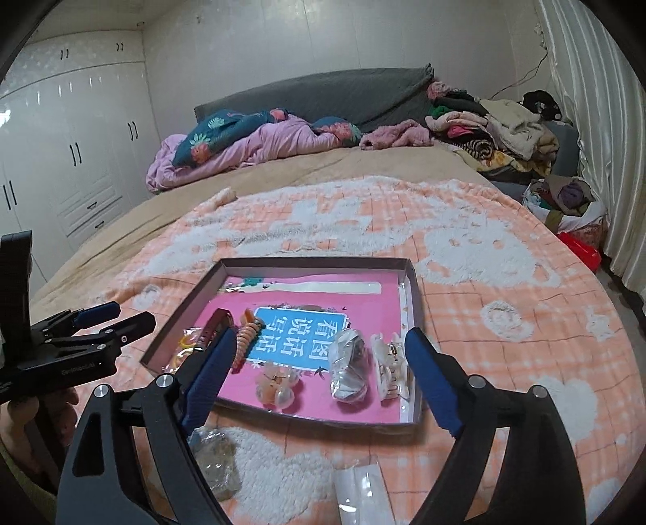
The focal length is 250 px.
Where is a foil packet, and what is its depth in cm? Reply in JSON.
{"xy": [347, 370], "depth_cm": 21.0}
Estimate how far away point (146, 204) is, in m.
1.218
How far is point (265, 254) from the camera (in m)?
0.459
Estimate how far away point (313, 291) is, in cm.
35.3
